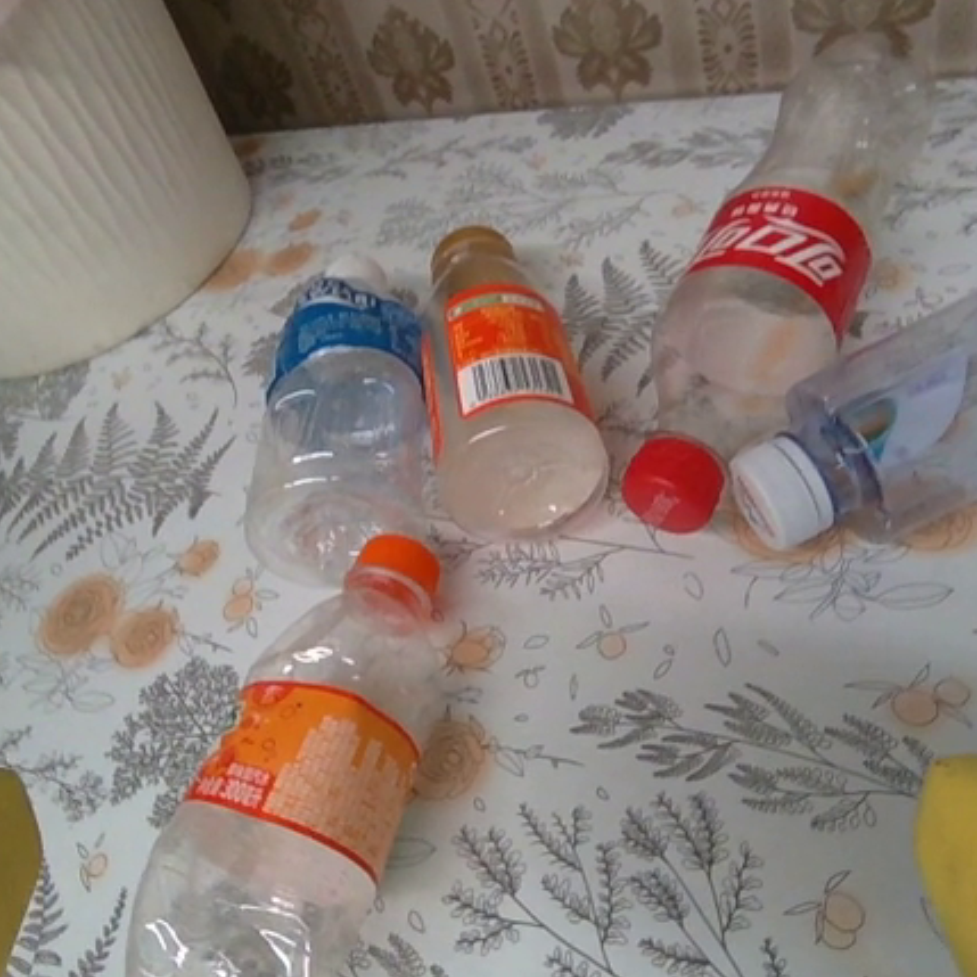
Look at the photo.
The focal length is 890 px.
1. If the goal is to get the white cap @ 784,499 farther from the photo's vertical midline, should I tap its right or left side?
A) left
B) right
A)
2. Which side edge of the frame is the red-labelled bottle @ 759,313 closest to: left or right?
A) right
B) left
A)
